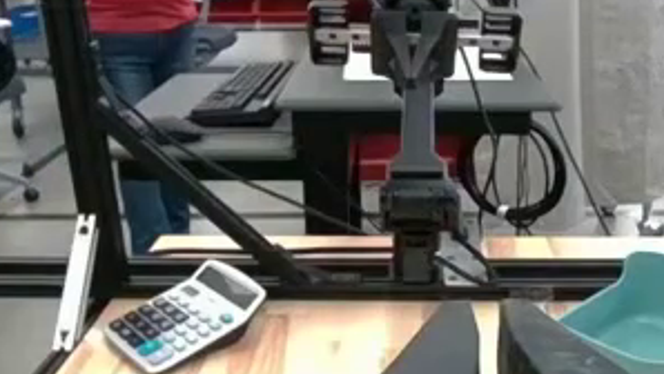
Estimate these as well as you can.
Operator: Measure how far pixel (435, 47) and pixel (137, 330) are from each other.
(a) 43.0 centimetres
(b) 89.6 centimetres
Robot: a
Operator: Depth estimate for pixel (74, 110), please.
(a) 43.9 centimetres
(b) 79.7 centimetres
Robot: b
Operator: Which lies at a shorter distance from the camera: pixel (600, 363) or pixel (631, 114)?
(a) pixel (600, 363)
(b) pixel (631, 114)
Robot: a
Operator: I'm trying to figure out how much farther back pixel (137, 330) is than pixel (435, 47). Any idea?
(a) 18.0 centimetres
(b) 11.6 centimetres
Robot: a
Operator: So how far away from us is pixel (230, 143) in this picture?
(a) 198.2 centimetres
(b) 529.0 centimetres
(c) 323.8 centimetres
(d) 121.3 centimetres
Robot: d
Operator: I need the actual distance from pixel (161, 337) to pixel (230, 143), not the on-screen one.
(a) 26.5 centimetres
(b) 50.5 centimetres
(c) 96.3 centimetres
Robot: b
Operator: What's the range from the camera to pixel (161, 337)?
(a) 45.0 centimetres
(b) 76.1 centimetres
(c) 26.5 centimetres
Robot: b
